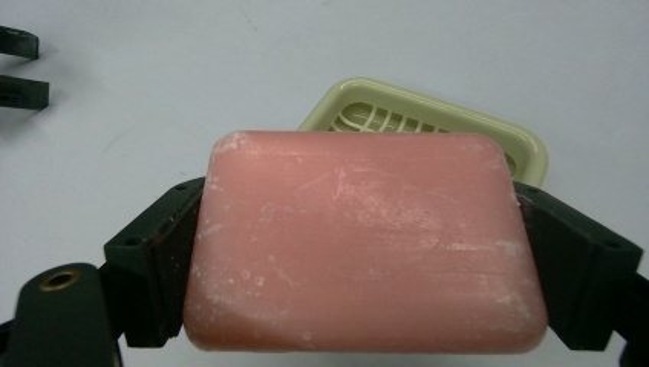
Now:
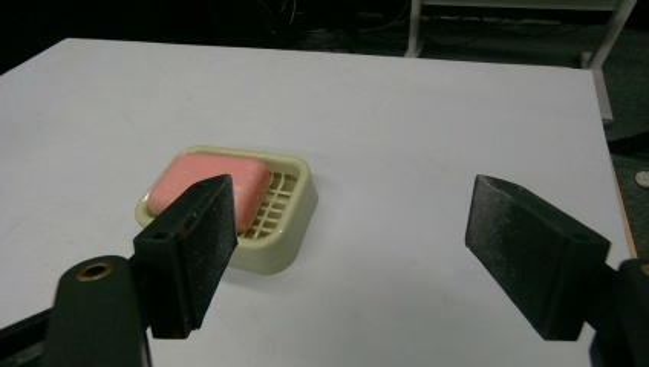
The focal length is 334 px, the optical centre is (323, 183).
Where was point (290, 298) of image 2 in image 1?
hidden
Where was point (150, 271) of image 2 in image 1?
on the gripper
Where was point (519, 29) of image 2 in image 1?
out of view
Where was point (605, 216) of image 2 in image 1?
out of view
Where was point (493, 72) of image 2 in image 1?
out of view
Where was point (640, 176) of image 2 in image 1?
out of view
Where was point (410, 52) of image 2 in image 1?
out of view
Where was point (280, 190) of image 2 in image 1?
hidden
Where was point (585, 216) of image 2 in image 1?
out of view
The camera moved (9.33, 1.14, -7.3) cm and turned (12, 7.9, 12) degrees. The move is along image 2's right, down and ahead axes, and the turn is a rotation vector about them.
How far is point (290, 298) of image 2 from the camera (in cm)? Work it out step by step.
Match in image 1: hidden, so can't triangulate
Depth: about 21.8 cm
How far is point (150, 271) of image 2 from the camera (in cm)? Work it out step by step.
Match in image 1: it moves with the camera, so can't triangulate
Depth: about 6.5 cm
